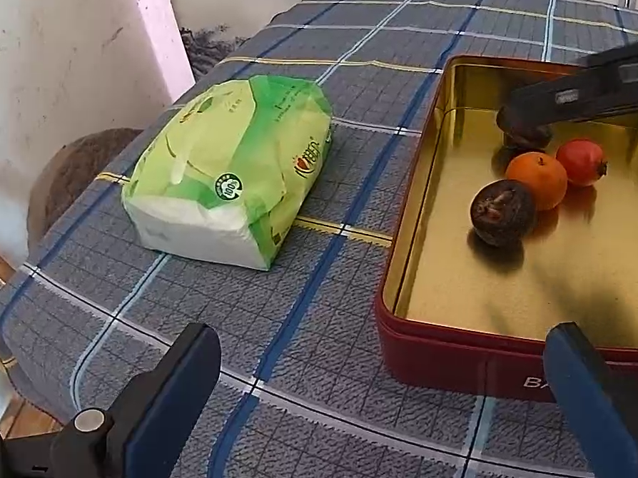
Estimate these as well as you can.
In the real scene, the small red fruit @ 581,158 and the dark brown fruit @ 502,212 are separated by 3 in, point to point.
